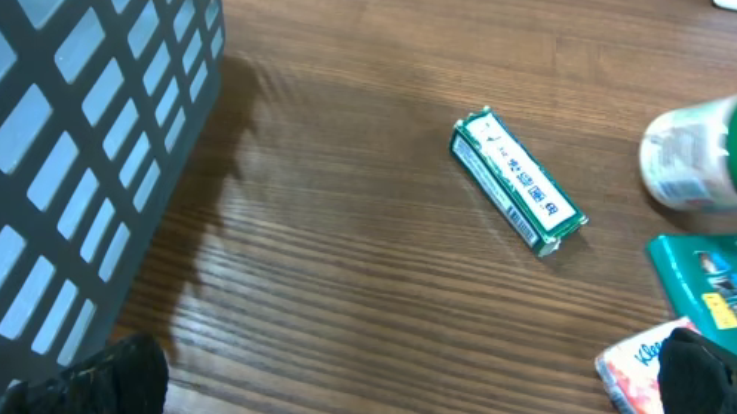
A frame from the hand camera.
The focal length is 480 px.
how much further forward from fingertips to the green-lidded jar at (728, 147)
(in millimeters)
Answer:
Approx. 170 millimeters.
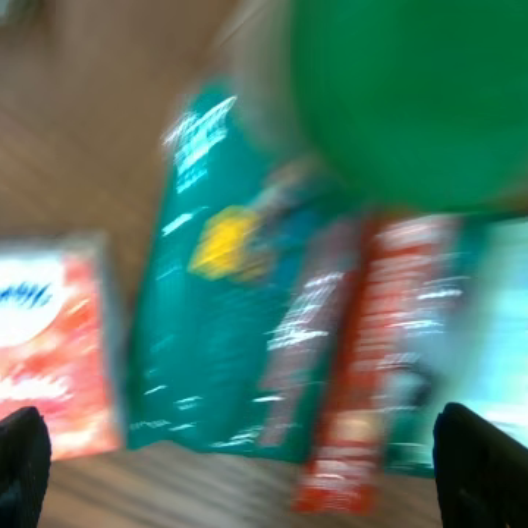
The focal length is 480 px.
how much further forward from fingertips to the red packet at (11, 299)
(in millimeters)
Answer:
Approx. 52 millimeters.
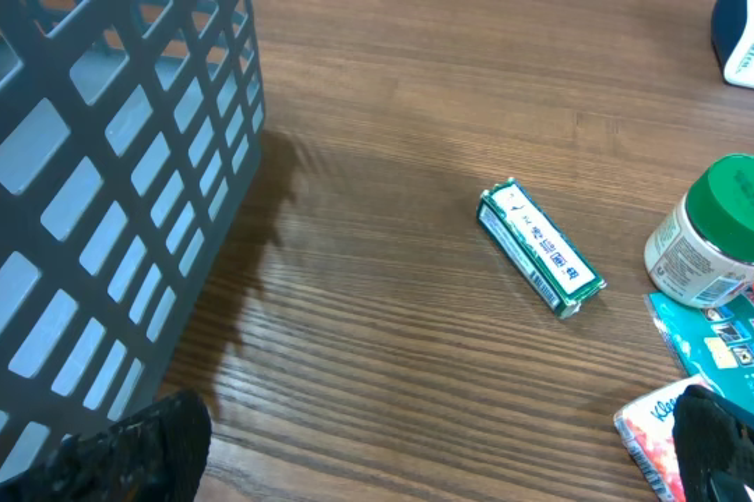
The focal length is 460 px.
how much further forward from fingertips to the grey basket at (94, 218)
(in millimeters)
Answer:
Approx. 70 millimeters.
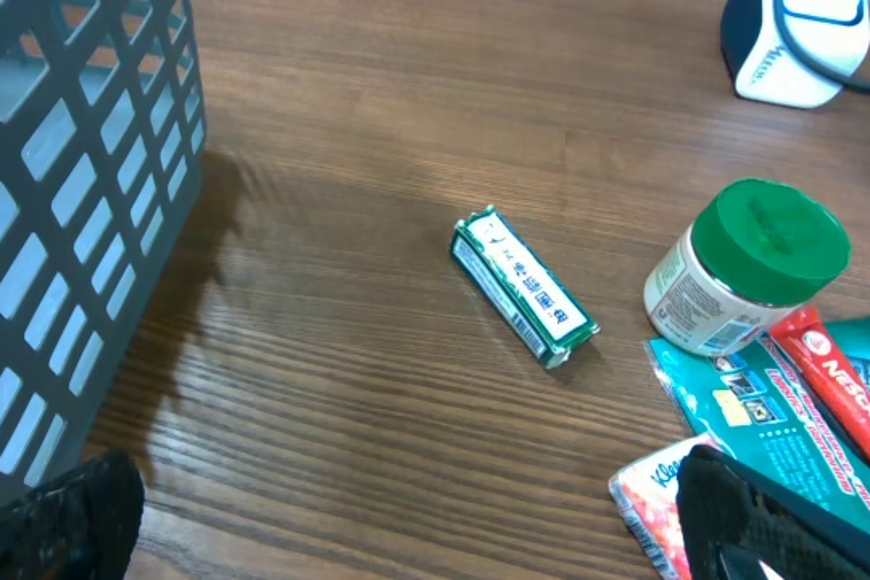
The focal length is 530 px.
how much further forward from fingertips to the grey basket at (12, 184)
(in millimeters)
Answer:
Approx. 75 millimeters.
